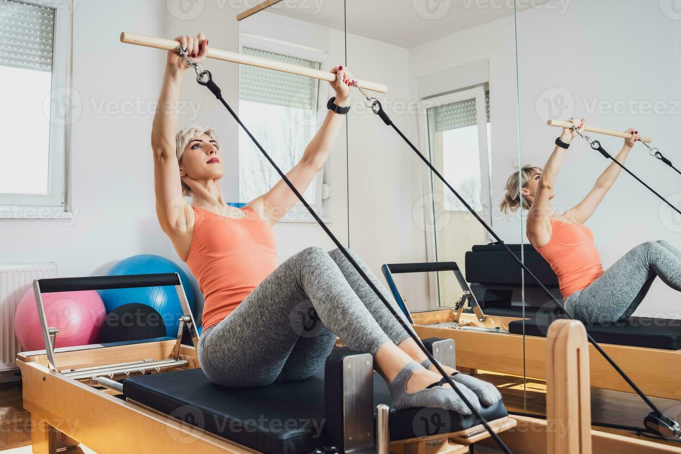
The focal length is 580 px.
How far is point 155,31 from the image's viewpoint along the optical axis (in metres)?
4.21

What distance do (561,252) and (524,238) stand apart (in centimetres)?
14

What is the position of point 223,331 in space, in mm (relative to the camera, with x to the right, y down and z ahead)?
(-312, 276, 1527)

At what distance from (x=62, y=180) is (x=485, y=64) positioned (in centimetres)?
283

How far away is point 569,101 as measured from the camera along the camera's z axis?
79.0 inches

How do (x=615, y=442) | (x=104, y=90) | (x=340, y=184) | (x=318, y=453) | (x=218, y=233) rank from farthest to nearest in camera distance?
(x=104, y=90)
(x=340, y=184)
(x=218, y=233)
(x=615, y=442)
(x=318, y=453)

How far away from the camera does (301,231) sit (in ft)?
11.8

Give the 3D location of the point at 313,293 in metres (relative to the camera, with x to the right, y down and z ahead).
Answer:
(-0.06, 0.15, 1.28)

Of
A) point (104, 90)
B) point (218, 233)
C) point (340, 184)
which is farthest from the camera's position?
point (104, 90)

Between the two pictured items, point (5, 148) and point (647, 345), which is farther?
point (5, 148)

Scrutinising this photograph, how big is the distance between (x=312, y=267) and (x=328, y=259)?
48mm

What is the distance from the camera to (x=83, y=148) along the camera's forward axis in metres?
3.79

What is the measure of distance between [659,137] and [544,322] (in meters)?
0.73

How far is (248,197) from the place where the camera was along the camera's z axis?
383 centimetres

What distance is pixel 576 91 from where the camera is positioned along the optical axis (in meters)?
1.99

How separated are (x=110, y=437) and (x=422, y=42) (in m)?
1.94

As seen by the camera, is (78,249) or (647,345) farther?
(78,249)

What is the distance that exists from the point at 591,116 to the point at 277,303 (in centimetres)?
129

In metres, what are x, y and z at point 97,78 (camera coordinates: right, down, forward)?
(-1.64, -1.00, 3.87)

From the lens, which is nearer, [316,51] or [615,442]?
[615,442]

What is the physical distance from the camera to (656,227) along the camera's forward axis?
1.81 metres

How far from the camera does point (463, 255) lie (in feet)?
7.57

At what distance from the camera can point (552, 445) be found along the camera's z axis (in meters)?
1.00
